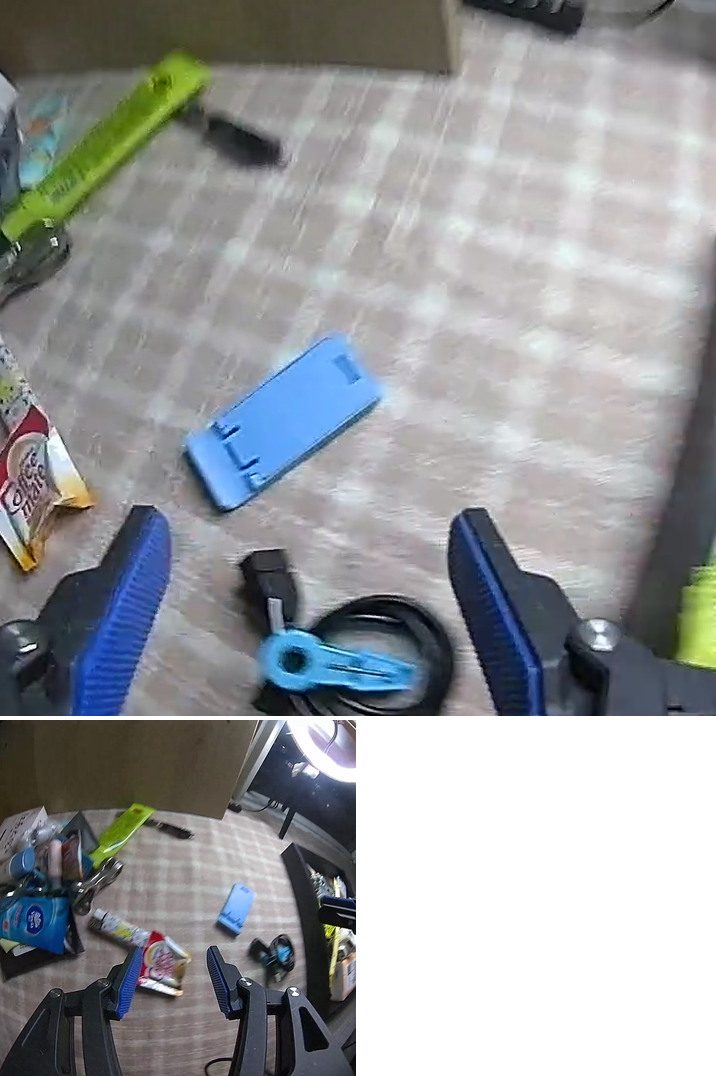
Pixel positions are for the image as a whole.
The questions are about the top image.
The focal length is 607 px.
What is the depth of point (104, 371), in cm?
28.1
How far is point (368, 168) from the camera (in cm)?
27.5
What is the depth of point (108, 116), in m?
0.34
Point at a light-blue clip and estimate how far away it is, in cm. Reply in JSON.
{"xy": [366, 675], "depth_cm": 17.7}
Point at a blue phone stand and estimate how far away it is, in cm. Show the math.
Location: (281, 425)
Edges: (199, 482), (361, 364)
Apparent span = √((361 - 199)² + (482 - 364)²) = 200 px
True span ≈ 7.9 cm
Distance = focal length · true span / apparent span = 607 · 7.9 / 200 = 24.0 cm
